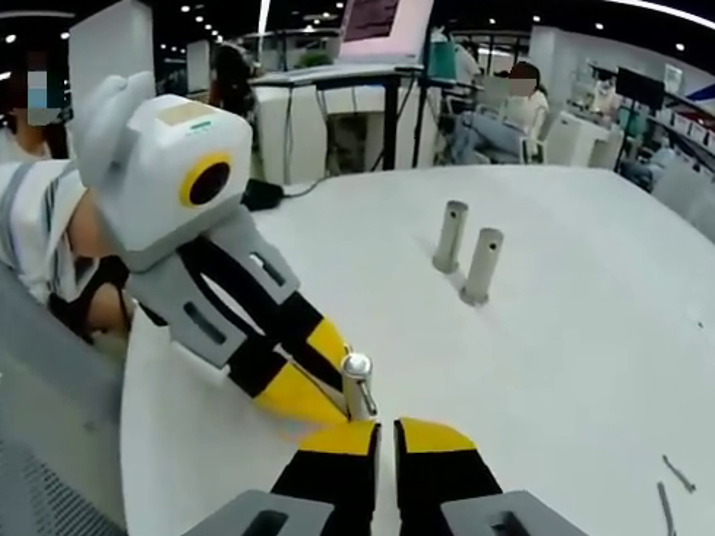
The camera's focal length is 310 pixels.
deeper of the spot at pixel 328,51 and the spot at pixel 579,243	The spot at pixel 328,51.
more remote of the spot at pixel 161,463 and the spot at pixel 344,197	The spot at pixel 344,197.
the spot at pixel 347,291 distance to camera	261 mm.
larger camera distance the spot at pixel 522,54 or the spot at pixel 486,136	The spot at pixel 522,54.
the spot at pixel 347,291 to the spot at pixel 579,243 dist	318 mm.
